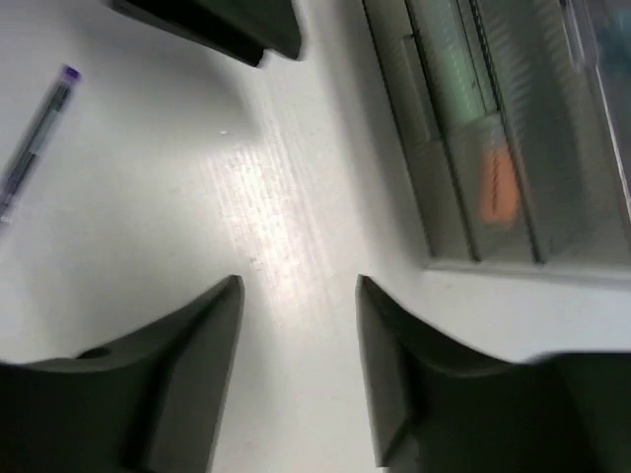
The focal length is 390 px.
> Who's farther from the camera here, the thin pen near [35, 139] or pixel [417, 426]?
the thin pen near [35, 139]
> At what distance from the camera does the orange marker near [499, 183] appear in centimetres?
about 22.7 cm
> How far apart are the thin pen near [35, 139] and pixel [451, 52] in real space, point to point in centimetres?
about 26.0 cm
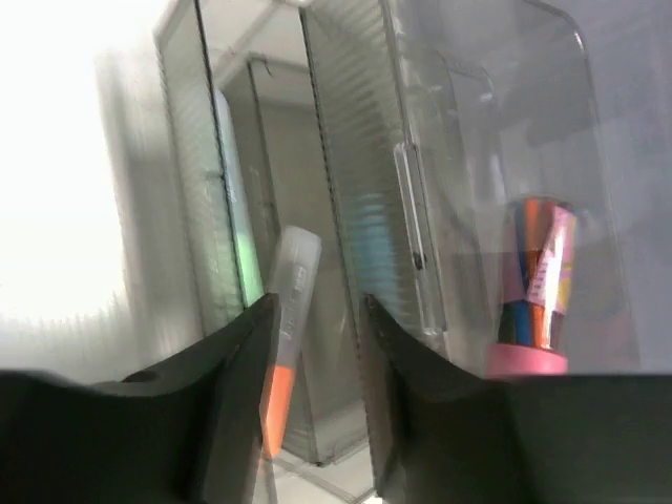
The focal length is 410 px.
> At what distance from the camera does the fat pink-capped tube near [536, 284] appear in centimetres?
about 23.3 cm
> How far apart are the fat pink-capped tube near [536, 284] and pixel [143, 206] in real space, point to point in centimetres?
about 23.2 cm
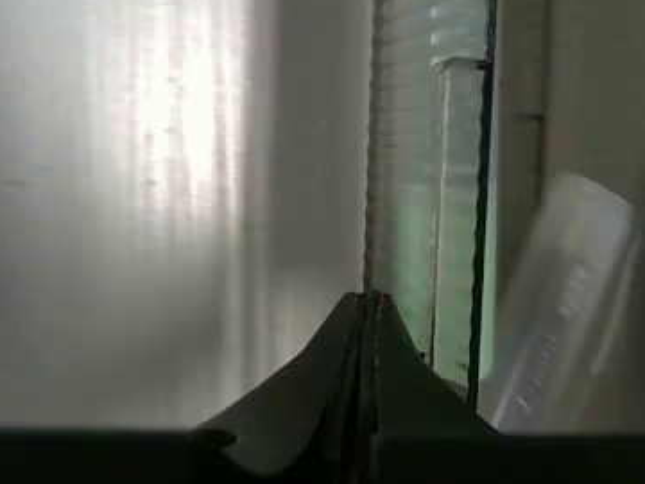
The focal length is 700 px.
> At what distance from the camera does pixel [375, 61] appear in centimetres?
about 21.7 cm
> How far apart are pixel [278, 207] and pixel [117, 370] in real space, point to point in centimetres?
about 6.6 cm
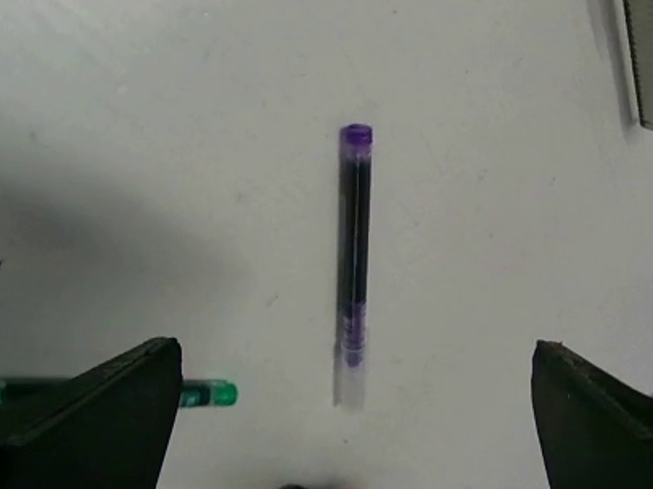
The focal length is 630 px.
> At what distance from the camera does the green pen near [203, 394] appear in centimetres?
about 23.6 cm
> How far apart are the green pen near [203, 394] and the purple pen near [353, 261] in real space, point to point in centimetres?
about 7.8 cm
